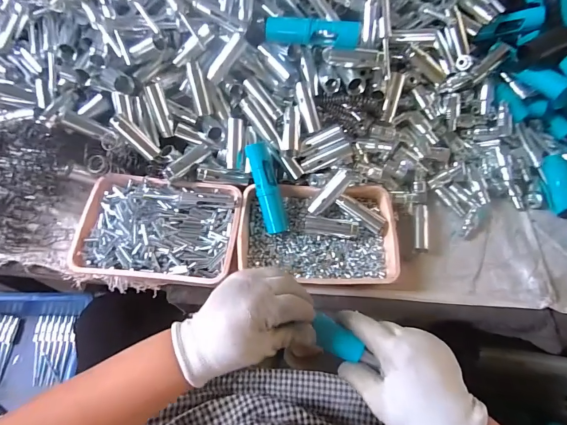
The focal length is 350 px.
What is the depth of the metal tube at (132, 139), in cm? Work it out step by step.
Endpoints: (113, 116), (156, 157)
Real size: about 7.8 cm
Size in pixels = sqrt((156 - 113)^2 + (157 - 116)^2) = 59 px
Depth = focal length * real size / size in pixels = 350 * 7.8 / 59 = 46.3 cm
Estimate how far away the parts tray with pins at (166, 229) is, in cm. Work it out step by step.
Endpoints: (78, 225), (236, 242)
Real size: about 21.0 cm
Size in pixels = sqrt((236 - 78)^2 + (242 - 225)^2) = 159 px
Depth = focal length * real size / size in pixels = 350 * 21.0 / 159 = 46.2 cm
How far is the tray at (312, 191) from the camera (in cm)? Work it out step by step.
Endpoints: (237, 237), (398, 238)
Real size: about 21.7 cm
Size in pixels = sqrt((398 - 237)^2 + (238 - 237)^2) = 161 px
Depth = focal length * real size / size in pixels = 350 * 21.7 / 161 = 47.2 cm
